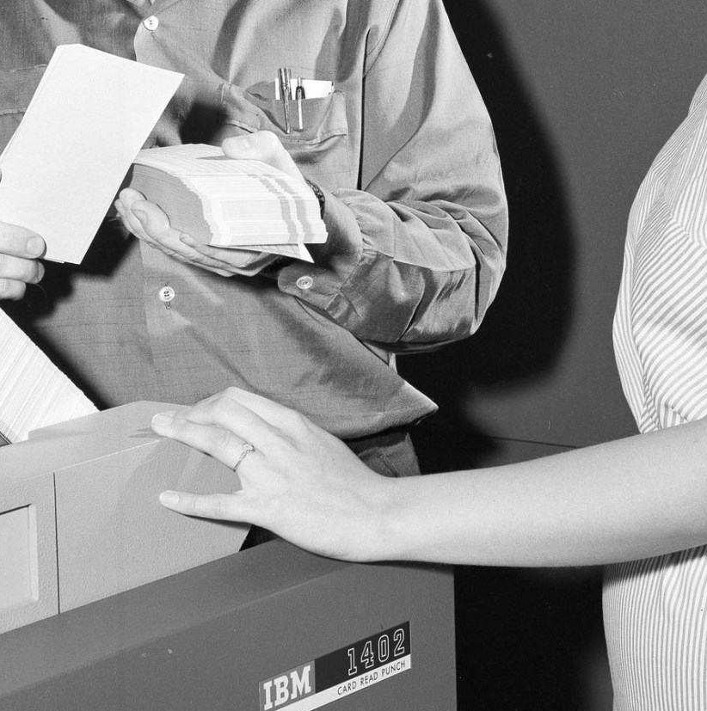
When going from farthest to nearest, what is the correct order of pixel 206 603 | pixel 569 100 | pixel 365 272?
pixel 569 100 > pixel 365 272 > pixel 206 603

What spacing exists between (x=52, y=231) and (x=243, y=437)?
0.74 feet

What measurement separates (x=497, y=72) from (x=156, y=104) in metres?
1.07

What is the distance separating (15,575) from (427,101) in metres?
0.83

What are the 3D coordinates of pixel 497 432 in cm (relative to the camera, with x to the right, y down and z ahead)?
(16, 8, 232)

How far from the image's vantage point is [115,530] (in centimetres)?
112

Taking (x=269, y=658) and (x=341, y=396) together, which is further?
(x=341, y=396)

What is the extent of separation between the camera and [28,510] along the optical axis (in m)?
1.07

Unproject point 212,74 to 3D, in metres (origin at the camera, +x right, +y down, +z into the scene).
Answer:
(-0.12, -0.24, 1.80)

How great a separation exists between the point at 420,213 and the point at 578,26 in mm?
516

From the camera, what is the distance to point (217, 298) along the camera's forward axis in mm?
1783

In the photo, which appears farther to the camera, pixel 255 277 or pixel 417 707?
pixel 255 277

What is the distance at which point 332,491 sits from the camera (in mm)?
1118

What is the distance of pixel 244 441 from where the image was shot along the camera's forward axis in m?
1.14

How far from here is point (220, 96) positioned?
1.79 metres

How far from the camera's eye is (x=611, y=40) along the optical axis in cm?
215

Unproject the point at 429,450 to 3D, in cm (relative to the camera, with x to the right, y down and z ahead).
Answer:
(9, 11, 238)

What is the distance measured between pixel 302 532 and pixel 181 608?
9 centimetres

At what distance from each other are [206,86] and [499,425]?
2.19 feet

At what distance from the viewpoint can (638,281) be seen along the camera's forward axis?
1248 millimetres

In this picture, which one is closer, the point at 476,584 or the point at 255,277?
the point at 255,277

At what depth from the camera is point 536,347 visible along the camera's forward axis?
227cm

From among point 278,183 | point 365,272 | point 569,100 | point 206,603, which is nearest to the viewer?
point 206,603
